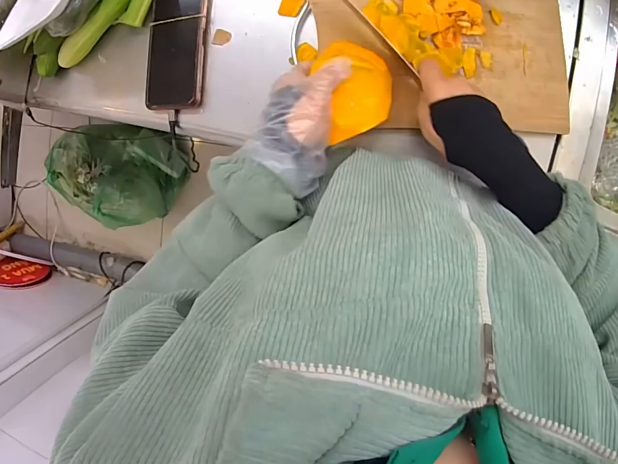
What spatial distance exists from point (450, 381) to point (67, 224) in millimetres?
1762

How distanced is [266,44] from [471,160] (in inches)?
10.80

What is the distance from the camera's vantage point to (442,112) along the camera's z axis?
1.185 ft

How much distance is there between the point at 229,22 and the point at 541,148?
1.334ft

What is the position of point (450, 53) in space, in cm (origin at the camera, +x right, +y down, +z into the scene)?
(15.3, -19.3, 40.2)

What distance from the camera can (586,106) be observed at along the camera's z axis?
0.41 metres

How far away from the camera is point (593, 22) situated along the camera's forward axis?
390 mm

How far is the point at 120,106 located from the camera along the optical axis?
50.5 centimetres

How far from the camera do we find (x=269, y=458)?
0.364 feet

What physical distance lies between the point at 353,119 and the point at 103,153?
1.15 meters

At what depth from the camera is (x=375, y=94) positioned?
386 mm

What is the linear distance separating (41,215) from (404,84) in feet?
5.77

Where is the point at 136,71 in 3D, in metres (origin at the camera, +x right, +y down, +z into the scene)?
(-0.226, -0.216, 0.488)

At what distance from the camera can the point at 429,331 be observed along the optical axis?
0.658 feet

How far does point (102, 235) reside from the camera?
1642 millimetres

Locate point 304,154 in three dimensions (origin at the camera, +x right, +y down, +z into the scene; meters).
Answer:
(-0.004, -0.069, 0.364)

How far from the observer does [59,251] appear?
1.53 m
